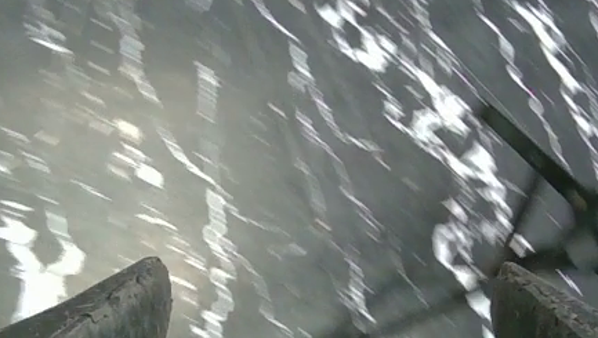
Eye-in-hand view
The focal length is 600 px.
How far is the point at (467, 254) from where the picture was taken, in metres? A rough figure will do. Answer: 0.30
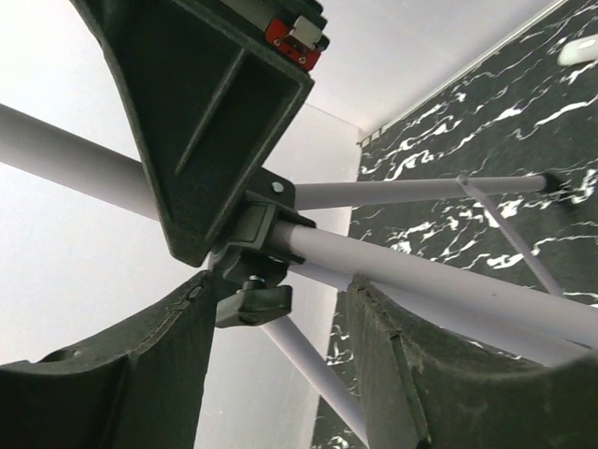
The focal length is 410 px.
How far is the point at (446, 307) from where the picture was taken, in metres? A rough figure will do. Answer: 0.14
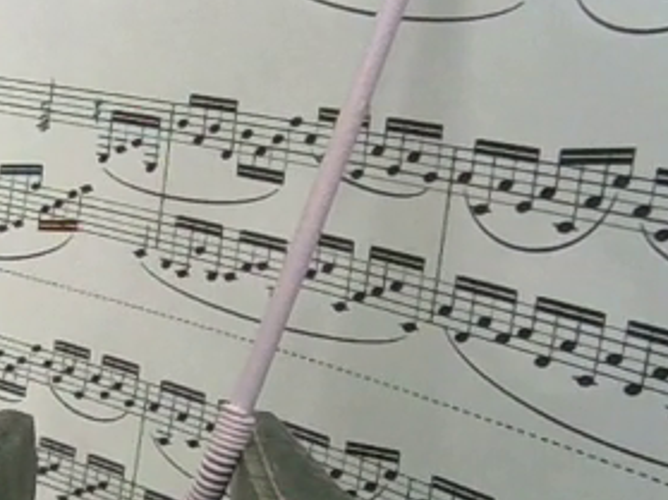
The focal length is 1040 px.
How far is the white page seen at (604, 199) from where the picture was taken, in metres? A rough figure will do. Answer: 0.13
